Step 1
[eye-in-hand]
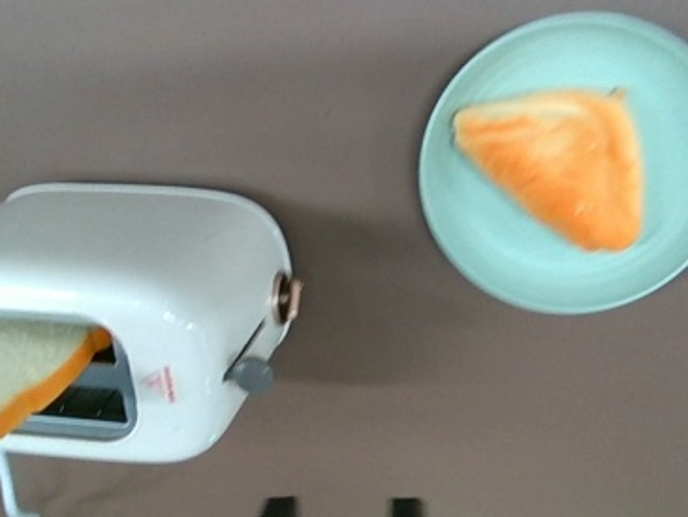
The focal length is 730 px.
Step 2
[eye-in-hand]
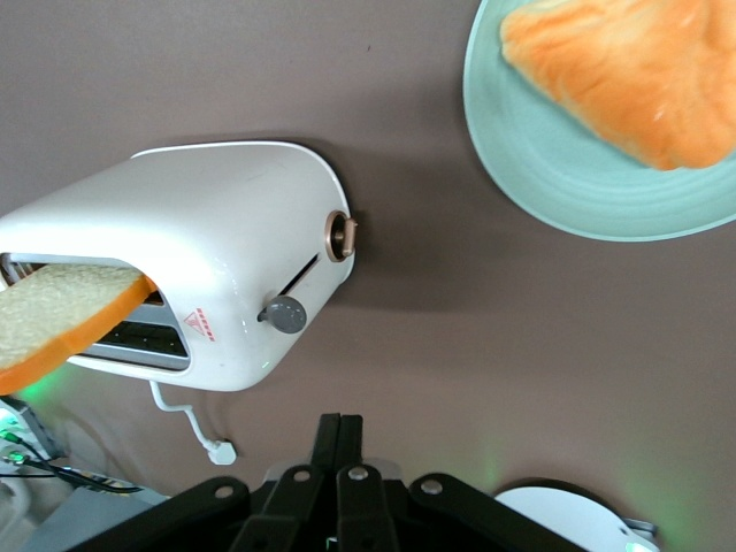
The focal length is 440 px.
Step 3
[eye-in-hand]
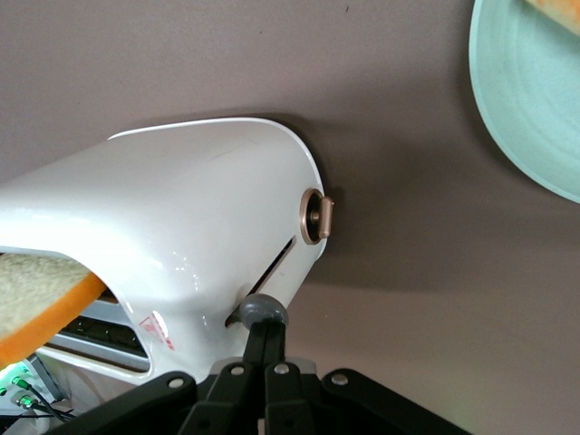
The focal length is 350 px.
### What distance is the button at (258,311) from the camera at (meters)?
0.156

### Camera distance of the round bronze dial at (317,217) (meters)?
0.246

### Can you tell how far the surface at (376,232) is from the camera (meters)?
0.282

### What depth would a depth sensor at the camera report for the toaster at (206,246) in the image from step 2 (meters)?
0.241

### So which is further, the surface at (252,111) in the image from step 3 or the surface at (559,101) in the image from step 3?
surface at (252,111) in the image from step 3

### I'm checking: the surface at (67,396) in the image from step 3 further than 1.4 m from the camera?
Nope

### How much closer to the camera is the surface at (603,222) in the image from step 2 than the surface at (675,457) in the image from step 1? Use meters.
0.263

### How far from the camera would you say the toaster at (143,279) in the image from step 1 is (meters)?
0.418

